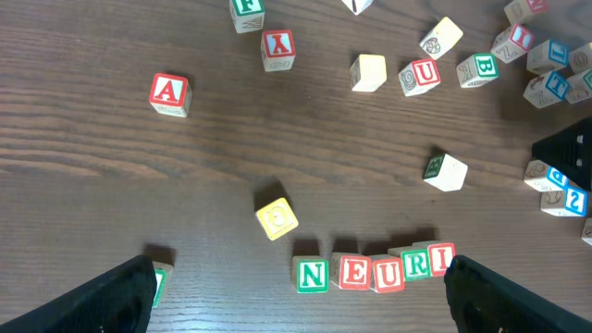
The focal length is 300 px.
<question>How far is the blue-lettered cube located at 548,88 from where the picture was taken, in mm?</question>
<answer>Its depth is about 365 millimeters.</answer>
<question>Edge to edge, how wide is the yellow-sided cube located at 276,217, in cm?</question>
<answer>Approximately 3.0 centimeters.</answer>
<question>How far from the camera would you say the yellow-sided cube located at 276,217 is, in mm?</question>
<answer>Somewhere near 278 millimeters.</answer>
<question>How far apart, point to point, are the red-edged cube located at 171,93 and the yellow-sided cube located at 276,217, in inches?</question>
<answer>About 5.9 inches.</answer>
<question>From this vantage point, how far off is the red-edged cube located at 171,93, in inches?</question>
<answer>The camera is 10.9 inches from the red-edged cube located at 171,93.</answer>
